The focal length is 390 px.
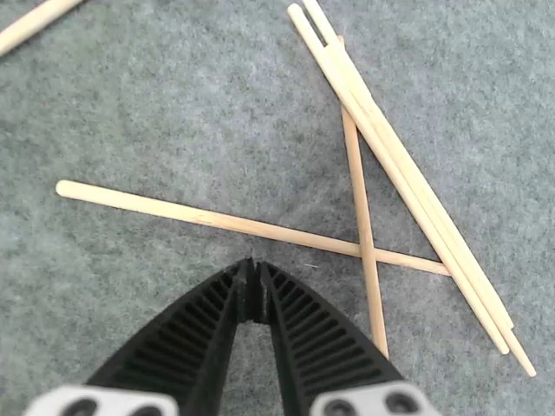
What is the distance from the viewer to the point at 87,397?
2.78 inches

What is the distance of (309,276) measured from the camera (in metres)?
0.163

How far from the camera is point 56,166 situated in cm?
13.4

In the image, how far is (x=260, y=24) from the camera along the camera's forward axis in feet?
0.576

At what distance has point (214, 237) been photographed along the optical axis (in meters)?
0.150

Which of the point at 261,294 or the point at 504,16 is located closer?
the point at 261,294

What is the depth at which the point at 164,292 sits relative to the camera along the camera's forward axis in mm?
140

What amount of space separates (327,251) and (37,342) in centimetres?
10.9

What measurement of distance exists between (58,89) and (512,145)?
0.759ft

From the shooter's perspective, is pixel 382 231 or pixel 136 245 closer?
pixel 136 245

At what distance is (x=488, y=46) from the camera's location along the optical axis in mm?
237

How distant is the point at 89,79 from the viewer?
0.469 feet

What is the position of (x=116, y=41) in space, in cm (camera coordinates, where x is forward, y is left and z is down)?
(14.9, 6.4, -6.4)

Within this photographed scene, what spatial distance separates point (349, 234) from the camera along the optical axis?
17.5 centimetres

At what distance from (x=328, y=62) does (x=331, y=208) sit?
67 mm

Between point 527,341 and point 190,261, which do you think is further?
point 527,341

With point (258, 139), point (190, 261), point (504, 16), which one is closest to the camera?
point (190, 261)

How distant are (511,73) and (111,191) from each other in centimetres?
23.8

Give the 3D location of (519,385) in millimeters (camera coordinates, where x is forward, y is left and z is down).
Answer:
(201, -120, 91)

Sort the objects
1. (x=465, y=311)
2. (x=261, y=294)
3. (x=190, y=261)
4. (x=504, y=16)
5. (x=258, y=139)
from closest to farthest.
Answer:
(x=261, y=294) < (x=190, y=261) < (x=258, y=139) < (x=465, y=311) < (x=504, y=16)

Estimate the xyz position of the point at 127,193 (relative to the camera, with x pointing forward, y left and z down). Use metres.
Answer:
(0.141, 0.057, -0.005)

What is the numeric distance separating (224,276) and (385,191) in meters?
0.097
